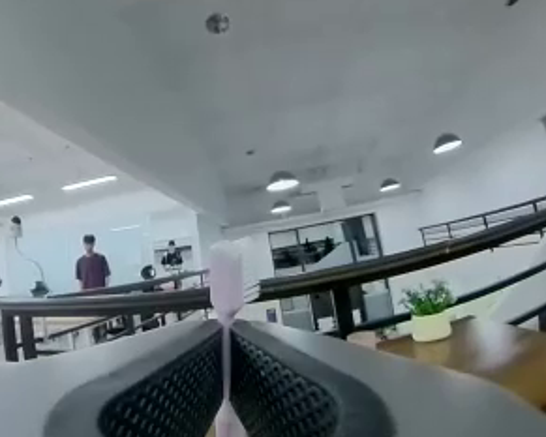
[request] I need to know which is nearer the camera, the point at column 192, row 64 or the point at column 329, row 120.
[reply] the point at column 192, row 64
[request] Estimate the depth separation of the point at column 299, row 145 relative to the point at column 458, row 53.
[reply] 2.19 meters
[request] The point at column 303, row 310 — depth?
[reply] 8.20 meters
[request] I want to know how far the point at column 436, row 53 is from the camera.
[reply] 3.64 meters
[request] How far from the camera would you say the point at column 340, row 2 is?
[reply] 2.55 meters
